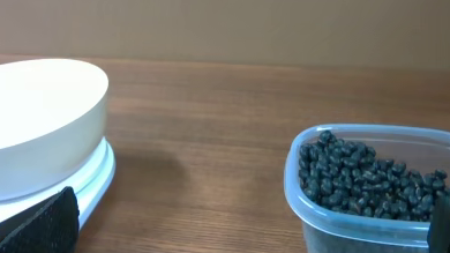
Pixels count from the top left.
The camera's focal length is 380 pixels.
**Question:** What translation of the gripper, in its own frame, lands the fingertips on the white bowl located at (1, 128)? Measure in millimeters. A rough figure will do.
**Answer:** 263 mm left / 133 mm down / 244 mm forward

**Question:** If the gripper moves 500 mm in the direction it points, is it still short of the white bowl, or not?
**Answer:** No

